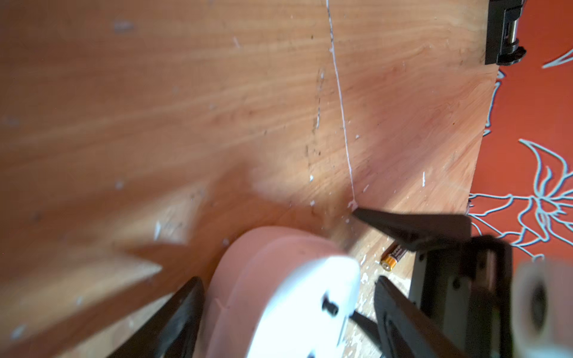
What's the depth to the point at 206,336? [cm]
8.8 centimetres
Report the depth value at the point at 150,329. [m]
0.065 metres
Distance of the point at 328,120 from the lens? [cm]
13.4 centimetres
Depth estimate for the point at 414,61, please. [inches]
7.5 inches
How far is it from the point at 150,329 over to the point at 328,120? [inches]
5.0 inches
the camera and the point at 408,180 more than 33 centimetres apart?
no
